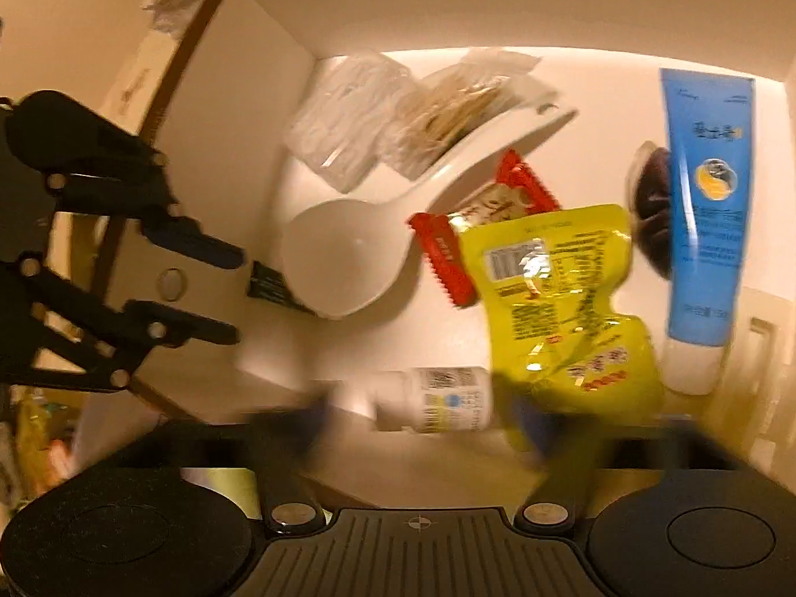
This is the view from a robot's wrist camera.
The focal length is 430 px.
Prompt: From the camera's view, which way should the blue tube be slid if it is meant to get closer to the small bottle at (x=450, y=398) sideways: right or left?
Response: left

Prompt: Which direction, left or right, would you tug the blue tube to get it farther from the middle of the image?
Response: right

Prompt: Trimming the image from the bottom edge upward, which of the blue tube or the small bottle at (x=450, y=398) stays visible longer?
Response: the blue tube

